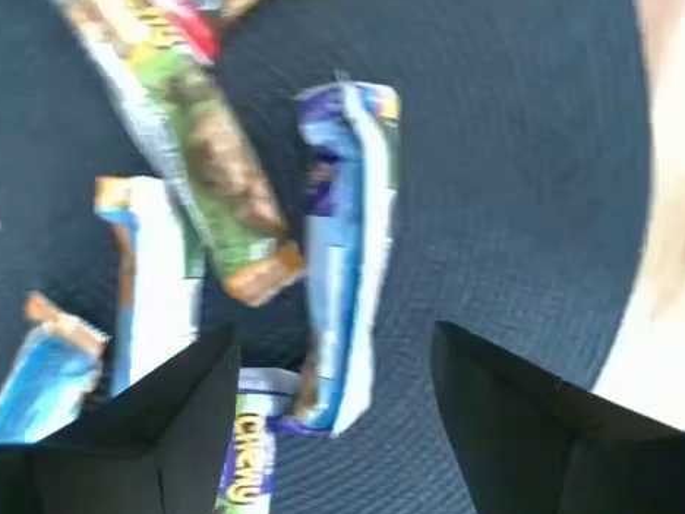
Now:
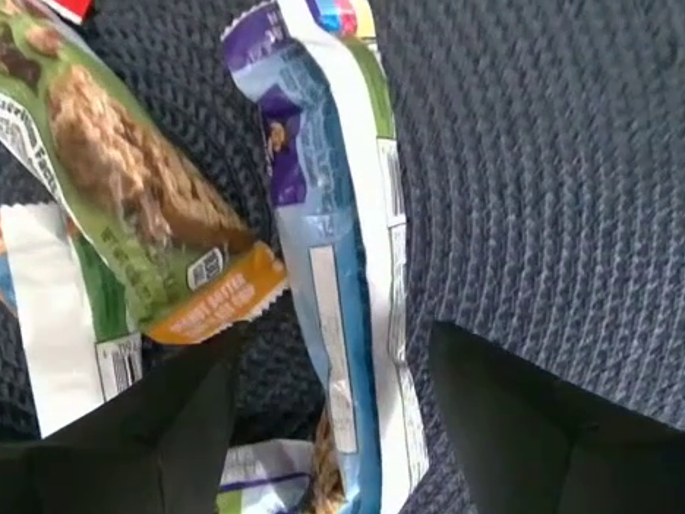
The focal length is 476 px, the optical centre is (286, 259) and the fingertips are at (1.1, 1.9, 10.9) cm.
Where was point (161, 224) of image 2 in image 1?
[246, 215]
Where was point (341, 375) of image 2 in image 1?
[332, 328]
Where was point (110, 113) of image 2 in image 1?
[232, 139]
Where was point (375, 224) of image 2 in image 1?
[374, 242]
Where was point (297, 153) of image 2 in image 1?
[335, 186]
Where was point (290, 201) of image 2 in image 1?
[322, 214]
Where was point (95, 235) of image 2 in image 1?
[204, 212]
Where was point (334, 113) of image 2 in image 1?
[363, 167]
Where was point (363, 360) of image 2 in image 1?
[347, 322]
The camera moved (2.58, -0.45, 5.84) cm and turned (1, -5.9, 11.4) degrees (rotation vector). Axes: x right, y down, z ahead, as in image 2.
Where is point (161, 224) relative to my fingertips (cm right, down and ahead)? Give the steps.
Same point in image 1: (246, 215)
Lens distortion: small
With the camera's turn undone = (246, 215) rotated by (-1, 5.9, -11.4) degrees = (288, 227)
Parallax in x = 288 - 161 = 127 px
Pixels from centre = 288 - 286 = 2 px
Depth = (focal length · move right - pixels from centre · move ahead) / parallax = (476 · 2.58 - 2 · 5.84) / 127 = (1228.08 - 11.68) / 127 = 1216.4 / 127 = 9.6 cm
Right of the camera = (x - centre x) · depth / focal length = (161 - 286) · 9.6 / 476 = -2.5 cm
Down from the camera = (y - centre y) · depth / focal length = (224 - 259) · 9.6 / 476 = -0.7 cm
From the fingertips = (right, down, depth) - fingertips = (-2.5, -0.7, 9.6) - (1.1, 1.9, 10.9) = (-3.6, -2.6, -1.3) cm
Between the fingers? no
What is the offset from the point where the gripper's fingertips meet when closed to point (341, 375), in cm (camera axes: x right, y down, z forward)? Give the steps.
Same point in image 1: (332, 328)
Lens distortion: small
With the camera's turn undone = (332, 328) rotated by (-1, 5.9, -11.4) degrees = (396, 322)
Parallax in x = 396 - 341 = 55 px
Pixels from centre = 396 - 286 = 110 px
Depth = (focal length · move right - pixels from centre · move ahead) / parallax = (476 · 2.58 - 110 · 5.84) / 55 = (1228.08 - 642.4) / 55 = 585.68 / 55 = 10.6 cm
Right of the camera = (x - centre x) · depth / focal length = (341 - 286) · 10.6 / 476 = 1.2 cm
Down from the camera = (y - centre y) · depth / focal length = (375 - 259) · 10.6 / 476 = 2.6 cm
From the fingertips = (right, down, depth) - fingertips = (1.2, 2.6, 10.6) - (1.1, 1.9, 10.9) = (0.1, 0.7, -0.3) cm
Between the fingers? yes
